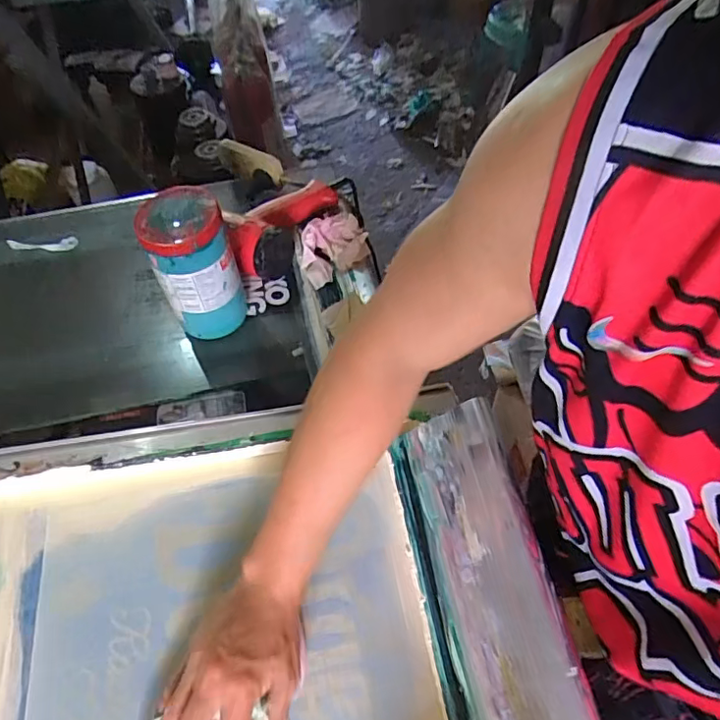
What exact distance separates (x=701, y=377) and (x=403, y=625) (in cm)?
37.1

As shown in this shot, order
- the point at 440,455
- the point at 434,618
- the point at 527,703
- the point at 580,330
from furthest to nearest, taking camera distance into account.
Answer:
the point at 440,455
the point at 434,618
the point at 527,703
the point at 580,330

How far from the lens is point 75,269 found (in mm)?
825

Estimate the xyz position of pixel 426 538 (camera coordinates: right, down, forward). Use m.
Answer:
(0.064, 0.171, 0.530)

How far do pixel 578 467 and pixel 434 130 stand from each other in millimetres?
2672

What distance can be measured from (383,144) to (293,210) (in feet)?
6.457

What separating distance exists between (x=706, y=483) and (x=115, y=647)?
480mm

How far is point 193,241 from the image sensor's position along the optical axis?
0.585m

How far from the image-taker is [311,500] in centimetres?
44.8

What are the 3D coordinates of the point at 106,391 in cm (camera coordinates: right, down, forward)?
(-34.5, 4.3, 74.6)

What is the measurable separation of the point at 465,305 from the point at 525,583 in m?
0.252

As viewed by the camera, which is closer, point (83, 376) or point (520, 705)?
point (520, 705)

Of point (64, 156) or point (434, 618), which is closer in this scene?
point (434, 618)

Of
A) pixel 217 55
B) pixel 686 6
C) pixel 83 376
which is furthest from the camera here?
pixel 217 55

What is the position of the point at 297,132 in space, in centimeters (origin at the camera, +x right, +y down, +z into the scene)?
(-29.9, -107.9, 261.5)

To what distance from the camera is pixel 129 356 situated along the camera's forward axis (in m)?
0.723

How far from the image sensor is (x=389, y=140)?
102.93 inches

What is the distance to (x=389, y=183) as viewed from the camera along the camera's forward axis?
2.470 metres

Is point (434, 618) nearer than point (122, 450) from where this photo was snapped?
Yes

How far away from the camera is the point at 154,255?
0.599m

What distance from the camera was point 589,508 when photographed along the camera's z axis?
39.4 cm

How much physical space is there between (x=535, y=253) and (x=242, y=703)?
1.265 ft

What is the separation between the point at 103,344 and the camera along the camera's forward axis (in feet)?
2.405
